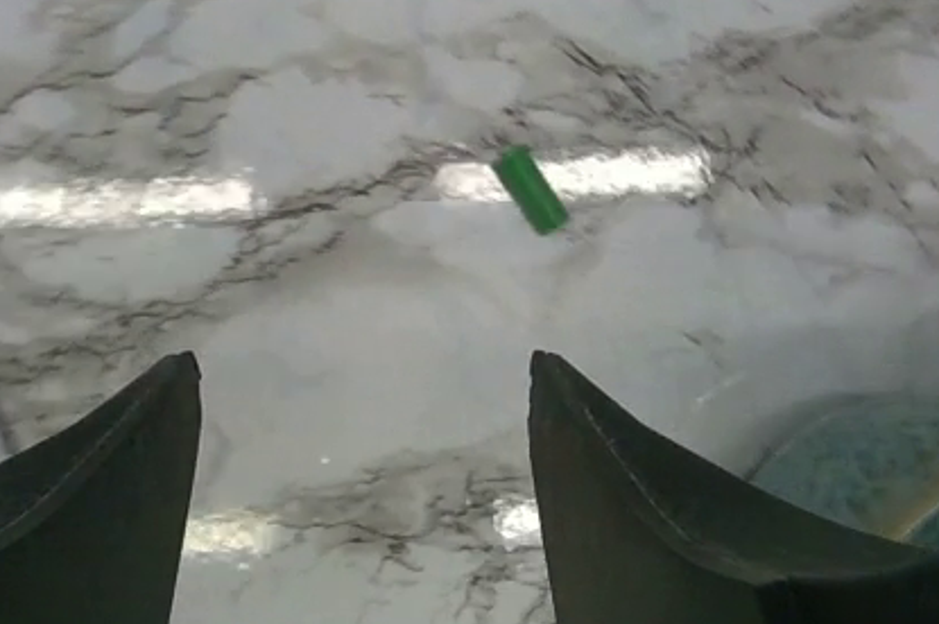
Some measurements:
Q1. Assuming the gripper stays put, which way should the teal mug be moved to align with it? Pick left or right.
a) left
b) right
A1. a) left

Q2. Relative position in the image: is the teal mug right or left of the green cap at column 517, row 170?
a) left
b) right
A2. b) right

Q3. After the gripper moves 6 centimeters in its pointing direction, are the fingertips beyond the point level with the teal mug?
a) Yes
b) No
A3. a) Yes

